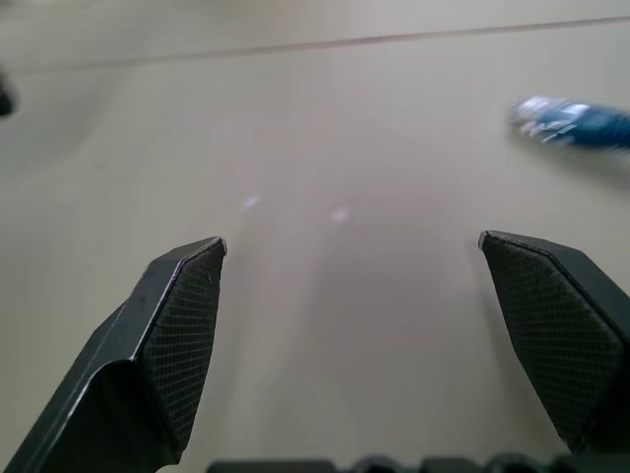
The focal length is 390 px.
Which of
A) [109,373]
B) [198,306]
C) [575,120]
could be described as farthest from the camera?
[575,120]

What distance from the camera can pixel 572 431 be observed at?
0.065 meters

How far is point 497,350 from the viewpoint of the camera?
0.088m

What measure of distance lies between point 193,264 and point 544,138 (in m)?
0.122

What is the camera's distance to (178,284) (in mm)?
70

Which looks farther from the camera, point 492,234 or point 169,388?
point 492,234

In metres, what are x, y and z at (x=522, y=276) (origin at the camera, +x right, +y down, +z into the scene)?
(0.044, 0.008, 0.080)

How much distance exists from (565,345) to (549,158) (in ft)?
0.272

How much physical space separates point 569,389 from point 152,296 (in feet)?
0.240

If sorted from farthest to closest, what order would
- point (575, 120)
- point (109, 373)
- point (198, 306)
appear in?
point (575, 120)
point (198, 306)
point (109, 373)

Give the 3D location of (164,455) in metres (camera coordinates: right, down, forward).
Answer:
(-0.025, 0.039, 0.068)

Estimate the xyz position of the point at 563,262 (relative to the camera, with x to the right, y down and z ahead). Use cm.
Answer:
(4.8, 0.5, 7.3)

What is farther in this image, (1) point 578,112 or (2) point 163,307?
(1) point 578,112

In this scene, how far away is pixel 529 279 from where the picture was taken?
78mm

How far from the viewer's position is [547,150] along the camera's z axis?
12.8 centimetres

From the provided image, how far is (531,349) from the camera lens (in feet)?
0.247

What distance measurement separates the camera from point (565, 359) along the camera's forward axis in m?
0.066

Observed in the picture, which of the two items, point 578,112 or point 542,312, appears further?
point 578,112

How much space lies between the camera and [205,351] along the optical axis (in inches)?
3.16

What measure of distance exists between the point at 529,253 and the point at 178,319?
71 mm

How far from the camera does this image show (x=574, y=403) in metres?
0.064

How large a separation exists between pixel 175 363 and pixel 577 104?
141 mm

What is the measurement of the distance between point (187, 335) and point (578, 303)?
0.069 meters
